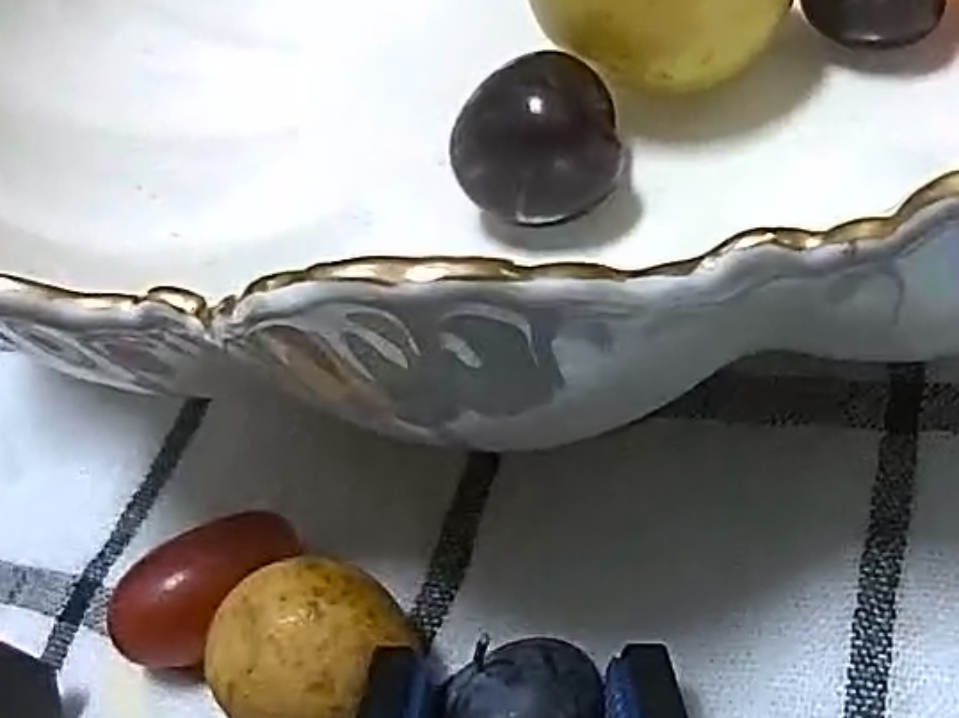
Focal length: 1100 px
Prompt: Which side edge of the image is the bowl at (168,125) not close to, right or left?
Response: right

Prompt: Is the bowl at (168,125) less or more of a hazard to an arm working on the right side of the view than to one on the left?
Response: less

